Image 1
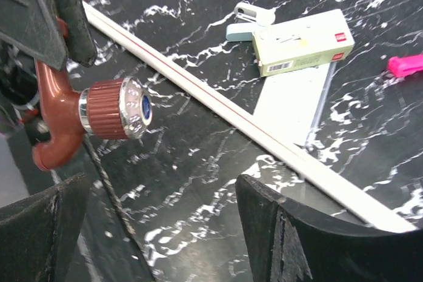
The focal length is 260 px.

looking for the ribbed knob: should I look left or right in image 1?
left
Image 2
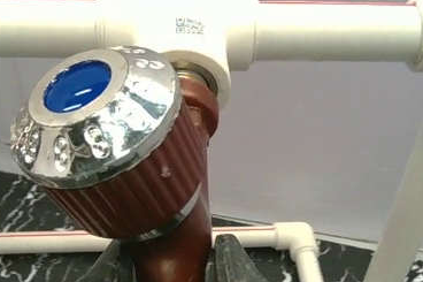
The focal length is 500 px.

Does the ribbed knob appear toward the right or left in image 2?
left
